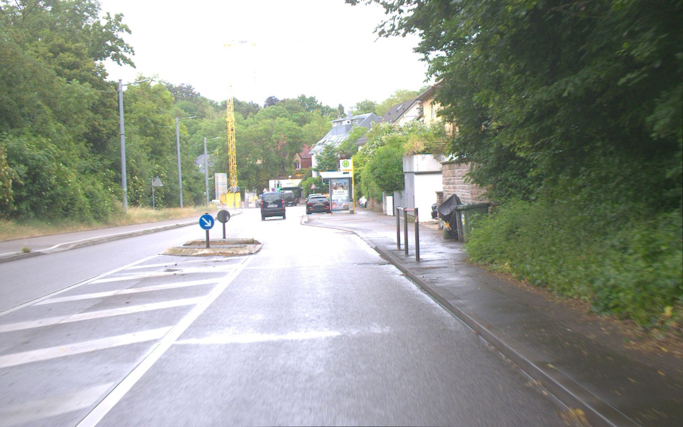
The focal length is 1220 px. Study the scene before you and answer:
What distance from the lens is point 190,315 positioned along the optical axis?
1536 centimetres

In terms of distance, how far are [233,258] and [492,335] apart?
643 inches

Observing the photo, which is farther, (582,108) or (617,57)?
(582,108)

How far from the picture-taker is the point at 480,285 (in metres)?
18.0

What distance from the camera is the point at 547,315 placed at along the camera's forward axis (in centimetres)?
1389

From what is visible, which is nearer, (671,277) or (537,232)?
(671,277)

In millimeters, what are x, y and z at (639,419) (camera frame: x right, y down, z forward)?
(1869, 1302, 7592)

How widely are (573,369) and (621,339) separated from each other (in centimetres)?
160

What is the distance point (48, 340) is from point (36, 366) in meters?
1.87

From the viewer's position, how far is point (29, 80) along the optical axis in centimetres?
6772

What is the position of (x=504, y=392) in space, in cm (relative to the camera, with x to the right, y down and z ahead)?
(128, 141, 943)

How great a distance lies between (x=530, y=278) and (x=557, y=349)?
6960 millimetres

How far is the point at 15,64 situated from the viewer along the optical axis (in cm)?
6211

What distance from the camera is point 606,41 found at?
571 inches

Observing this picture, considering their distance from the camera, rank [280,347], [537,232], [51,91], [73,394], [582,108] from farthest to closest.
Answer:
1. [51,91]
2. [537,232]
3. [582,108]
4. [280,347]
5. [73,394]

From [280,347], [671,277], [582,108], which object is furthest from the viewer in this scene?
[582,108]

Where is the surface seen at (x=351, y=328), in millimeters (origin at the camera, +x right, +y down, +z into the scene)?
(139, 1350, 13852)

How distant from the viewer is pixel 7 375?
33.2ft

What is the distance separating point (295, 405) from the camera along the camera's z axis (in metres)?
8.96

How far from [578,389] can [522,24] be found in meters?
6.35

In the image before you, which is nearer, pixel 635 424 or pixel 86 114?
pixel 635 424

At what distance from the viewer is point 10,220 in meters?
43.8

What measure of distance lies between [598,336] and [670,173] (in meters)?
4.52
